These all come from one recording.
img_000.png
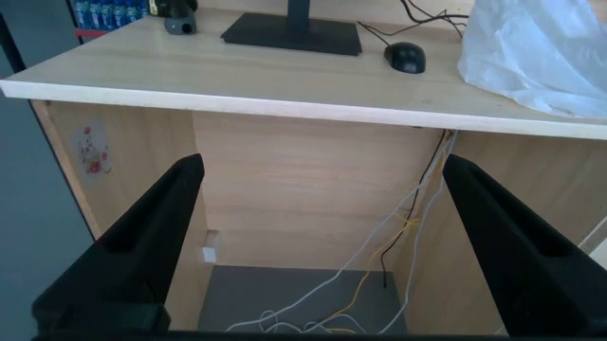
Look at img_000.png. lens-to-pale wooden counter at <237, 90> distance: 34.5 cm
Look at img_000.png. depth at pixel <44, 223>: 125.2 cm
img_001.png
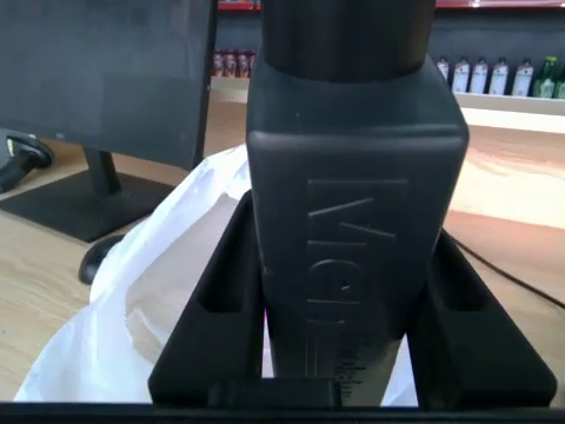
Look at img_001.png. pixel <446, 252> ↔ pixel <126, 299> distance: 29.5 cm
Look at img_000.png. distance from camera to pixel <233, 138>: 84.5 cm
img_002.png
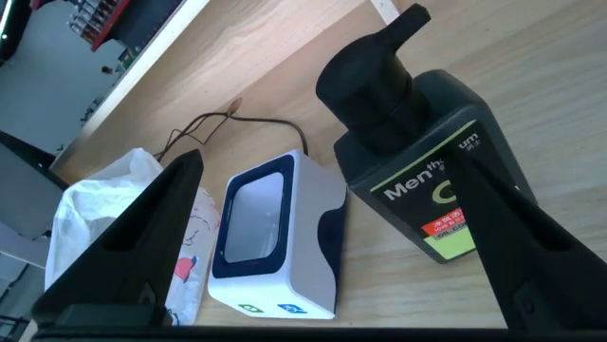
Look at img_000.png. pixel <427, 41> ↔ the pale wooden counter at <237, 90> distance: 42.3 cm
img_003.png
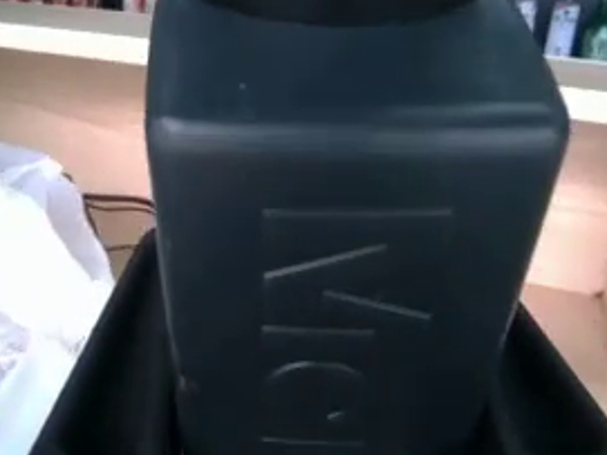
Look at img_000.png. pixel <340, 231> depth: 107.3 cm
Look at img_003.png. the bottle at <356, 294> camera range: 6.6 cm
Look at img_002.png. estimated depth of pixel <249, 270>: 21.4 cm
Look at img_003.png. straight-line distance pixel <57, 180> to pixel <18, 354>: 10.8 cm
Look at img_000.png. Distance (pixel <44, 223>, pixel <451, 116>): 152.6 cm
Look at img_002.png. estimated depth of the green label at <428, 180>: 12.8 cm
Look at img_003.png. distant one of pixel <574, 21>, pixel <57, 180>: Pixel <574, 21>
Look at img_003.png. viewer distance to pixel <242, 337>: 6.9 cm
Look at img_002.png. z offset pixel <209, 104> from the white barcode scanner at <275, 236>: 42.3 cm
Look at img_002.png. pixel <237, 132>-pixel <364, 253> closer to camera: Pixel <364, 253>
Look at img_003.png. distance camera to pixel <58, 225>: 39.6 cm
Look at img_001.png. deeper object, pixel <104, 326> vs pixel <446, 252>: Pixel <104, 326>
